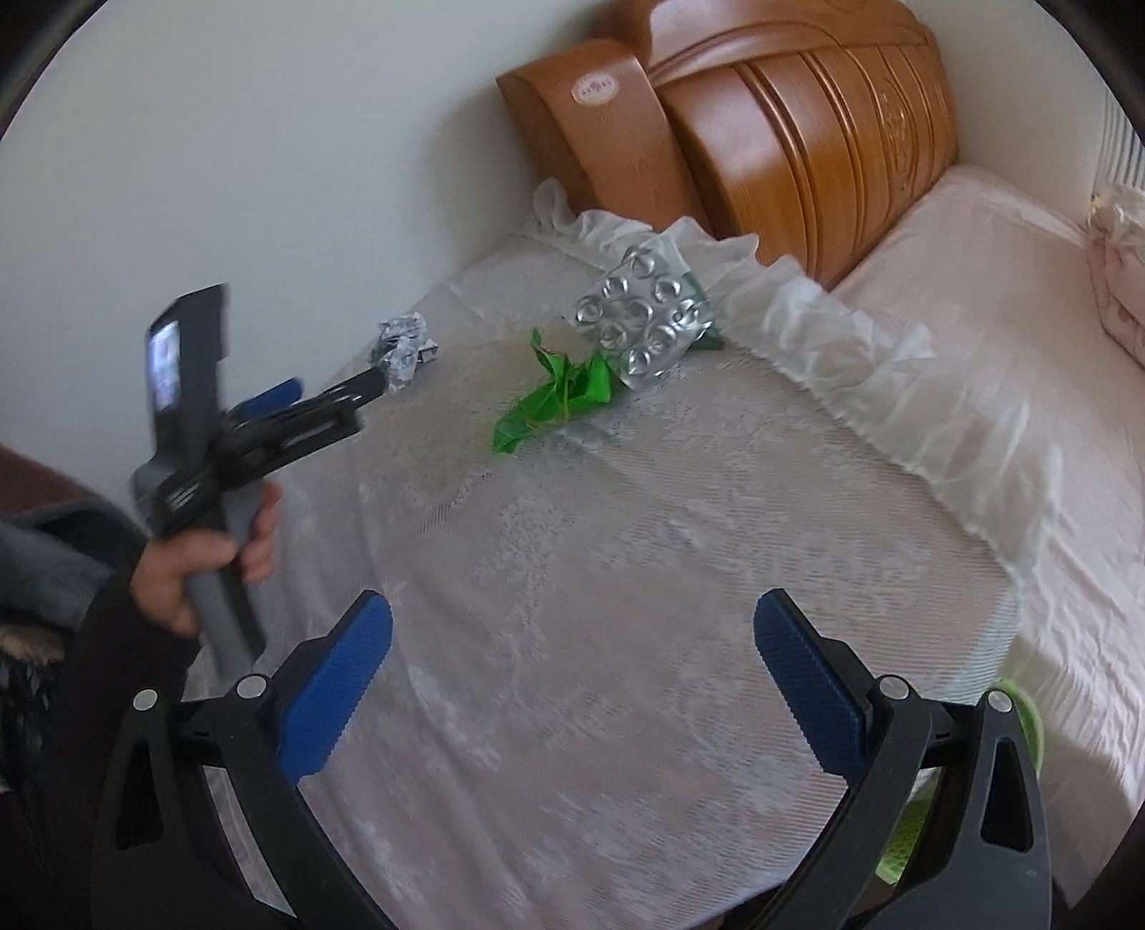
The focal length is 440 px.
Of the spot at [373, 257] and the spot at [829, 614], the spot at [829, 614] is lower.
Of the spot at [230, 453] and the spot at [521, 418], the spot at [521, 418] is lower.
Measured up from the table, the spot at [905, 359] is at 1.7 cm.
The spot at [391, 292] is 2.7 cm above the table.
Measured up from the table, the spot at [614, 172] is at 4.8 cm.
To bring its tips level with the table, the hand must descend 10.1 cm.
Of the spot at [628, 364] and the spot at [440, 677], the spot at [440, 677] is lower.
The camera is 22.4 cm above the table.
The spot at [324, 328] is 4.9 cm above the table.
